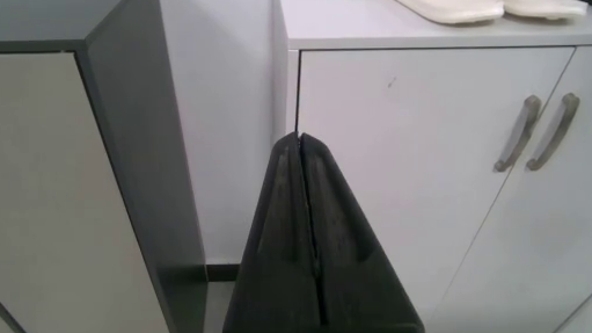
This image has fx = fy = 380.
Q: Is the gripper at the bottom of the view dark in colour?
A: Yes, the gripper is black.
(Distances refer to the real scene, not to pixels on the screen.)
Q: How far is point column 261, row 48 to point column 204, row 258? Reply in plain English.
A: It comes to 559 millimetres.
Q: What's the camera's distance to the handles seen at column 526, row 135? Reply in plain English.
A: I'd say 395 millimetres.
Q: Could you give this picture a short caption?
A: Black gripper facing white cabinet doors
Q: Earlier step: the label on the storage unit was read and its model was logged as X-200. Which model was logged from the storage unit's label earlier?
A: X-200
Q: Distance, the handles seen at column 526, row 135 to point column 156, row 48? Reply in plain English.
A: It's about 471 millimetres.
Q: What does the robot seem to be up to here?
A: Possibly approaching a white cabinet
